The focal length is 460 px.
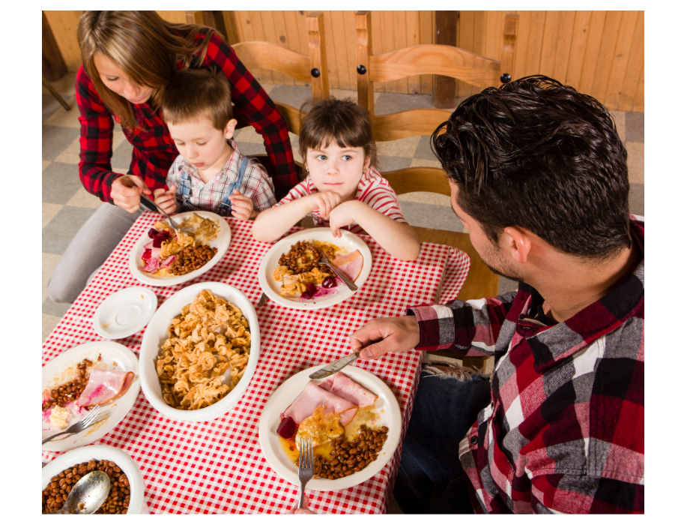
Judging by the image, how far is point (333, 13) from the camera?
3.50 meters

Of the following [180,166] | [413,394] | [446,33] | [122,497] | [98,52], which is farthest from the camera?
[446,33]

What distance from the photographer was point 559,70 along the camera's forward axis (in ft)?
11.1

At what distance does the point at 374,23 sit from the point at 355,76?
1.62ft

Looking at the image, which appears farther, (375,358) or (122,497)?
(375,358)

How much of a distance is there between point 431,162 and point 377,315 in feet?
7.48

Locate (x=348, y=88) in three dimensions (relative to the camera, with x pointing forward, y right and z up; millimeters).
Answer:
(4008, -7, 1524)

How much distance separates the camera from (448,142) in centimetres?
93

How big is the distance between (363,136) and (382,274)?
54cm

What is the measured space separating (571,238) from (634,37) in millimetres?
3086

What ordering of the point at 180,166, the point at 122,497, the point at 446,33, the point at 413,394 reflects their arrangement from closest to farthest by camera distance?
the point at 122,497
the point at 413,394
the point at 180,166
the point at 446,33

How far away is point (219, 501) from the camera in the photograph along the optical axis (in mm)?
966

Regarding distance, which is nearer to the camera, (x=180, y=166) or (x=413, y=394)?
(x=413, y=394)

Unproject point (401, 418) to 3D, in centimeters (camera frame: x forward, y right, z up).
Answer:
(106, 12, -36)

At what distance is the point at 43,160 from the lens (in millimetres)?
3512

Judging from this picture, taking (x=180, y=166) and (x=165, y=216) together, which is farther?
(x=180, y=166)

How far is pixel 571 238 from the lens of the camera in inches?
33.0

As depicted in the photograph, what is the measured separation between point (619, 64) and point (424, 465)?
324 centimetres

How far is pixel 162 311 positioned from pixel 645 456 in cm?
113

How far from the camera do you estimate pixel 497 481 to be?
1073mm

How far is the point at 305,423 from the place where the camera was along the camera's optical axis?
1049 millimetres

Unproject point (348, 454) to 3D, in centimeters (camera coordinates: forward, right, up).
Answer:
(100, 0, -42)

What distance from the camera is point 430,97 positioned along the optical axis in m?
3.87
